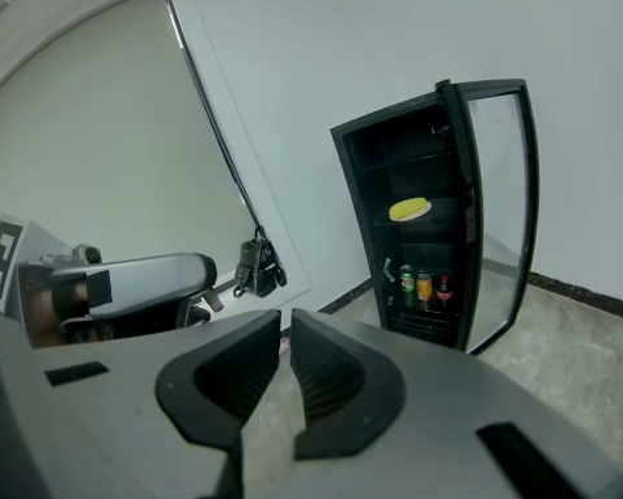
Give me the depth of the spot at pixel column 407, row 59.
[A] 1204 mm
[B] 783 mm

B

Report the point-to-point distance between the spot at pixel column 198, row 119 and the spot at pixel column 423, row 191.
[A] 1767 mm
[B] 1225 mm
[C] 849 mm

B

Say which is nearer to the lens: the spot at pixel column 356, row 241 or the spot at pixel column 309, row 202.
[A] the spot at pixel column 356, row 241
[B] the spot at pixel column 309, row 202

B

Find the difference in distance from the camera, the spot at pixel column 423, row 191 versus the spot at pixel column 386, row 347.
[A] 353 mm
[B] 1299 mm
[C] 677 mm

C

